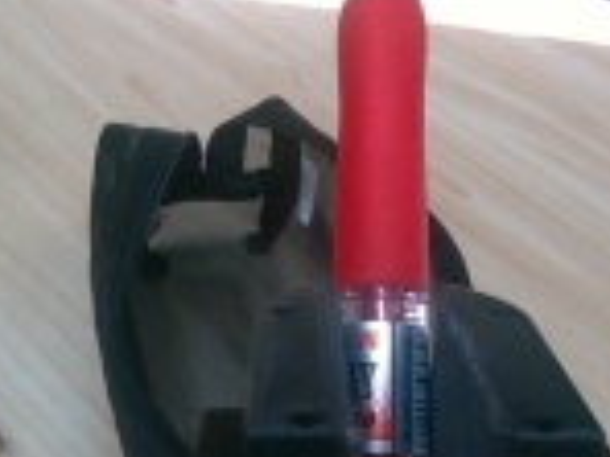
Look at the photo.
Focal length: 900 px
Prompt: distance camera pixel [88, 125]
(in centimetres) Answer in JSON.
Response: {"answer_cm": 37.0}

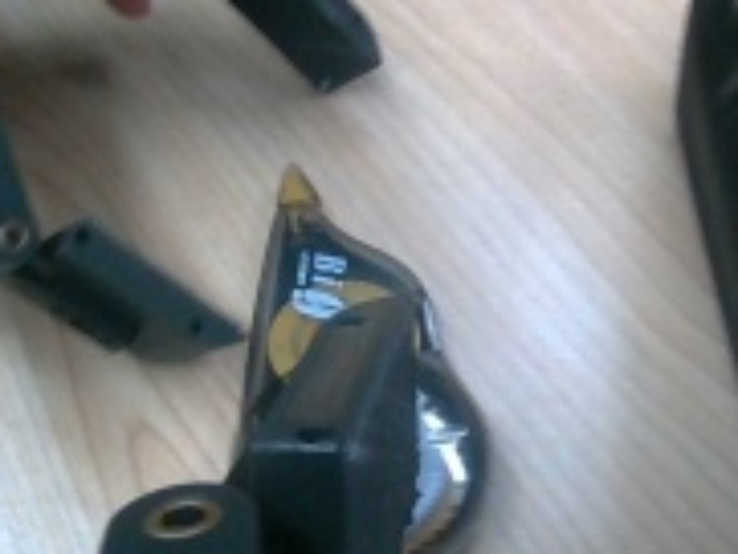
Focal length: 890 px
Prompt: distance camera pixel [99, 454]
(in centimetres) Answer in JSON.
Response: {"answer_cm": 18.7}

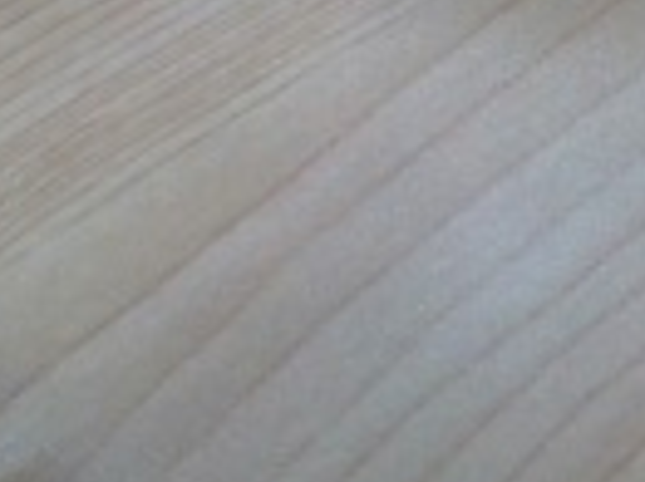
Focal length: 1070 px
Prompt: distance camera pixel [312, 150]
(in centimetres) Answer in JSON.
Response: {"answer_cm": 11.7}

